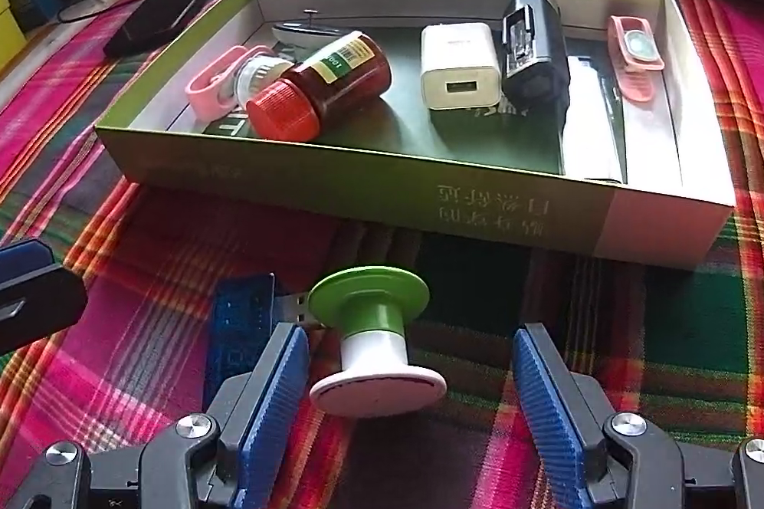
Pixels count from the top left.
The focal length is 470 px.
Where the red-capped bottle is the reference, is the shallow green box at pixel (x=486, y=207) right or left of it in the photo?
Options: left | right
right
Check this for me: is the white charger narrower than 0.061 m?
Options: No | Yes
Yes
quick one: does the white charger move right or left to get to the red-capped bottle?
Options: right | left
left
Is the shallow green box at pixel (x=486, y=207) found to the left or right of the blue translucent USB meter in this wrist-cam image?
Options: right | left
right
